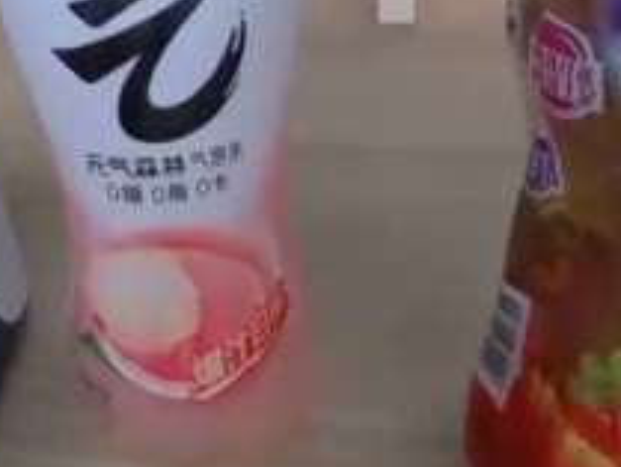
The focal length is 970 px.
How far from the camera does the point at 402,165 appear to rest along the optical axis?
392 millimetres

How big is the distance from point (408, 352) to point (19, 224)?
158 millimetres

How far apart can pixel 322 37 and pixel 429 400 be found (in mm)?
253

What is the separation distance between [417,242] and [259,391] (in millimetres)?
125

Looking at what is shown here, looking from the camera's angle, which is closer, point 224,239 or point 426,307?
point 224,239

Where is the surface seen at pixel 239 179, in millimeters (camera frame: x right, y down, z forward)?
(-16, -11, 210)

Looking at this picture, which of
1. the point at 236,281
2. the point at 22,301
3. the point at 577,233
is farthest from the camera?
the point at 22,301

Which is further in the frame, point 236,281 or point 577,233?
point 236,281

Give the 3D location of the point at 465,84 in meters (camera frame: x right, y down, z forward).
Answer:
(0.066, -0.065, 0.442)

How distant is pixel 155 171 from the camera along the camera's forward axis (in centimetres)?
19.8

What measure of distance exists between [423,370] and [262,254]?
3.58 inches

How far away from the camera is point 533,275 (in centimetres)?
20.7

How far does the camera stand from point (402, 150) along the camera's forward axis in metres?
0.400

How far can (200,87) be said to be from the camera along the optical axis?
0.622 feet

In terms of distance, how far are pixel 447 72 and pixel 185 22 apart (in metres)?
0.287

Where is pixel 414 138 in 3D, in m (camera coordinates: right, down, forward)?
(0.041, -0.039, 0.409)

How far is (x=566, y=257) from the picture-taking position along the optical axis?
0.197 m

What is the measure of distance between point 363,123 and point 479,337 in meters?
0.139

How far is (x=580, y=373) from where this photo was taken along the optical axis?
0.679ft

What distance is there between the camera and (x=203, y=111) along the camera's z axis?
19.3 centimetres

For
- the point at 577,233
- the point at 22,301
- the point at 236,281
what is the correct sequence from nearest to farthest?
1. the point at 577,233
2. the point at 236,281
3. the point at 22,301

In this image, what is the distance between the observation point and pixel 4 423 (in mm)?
280
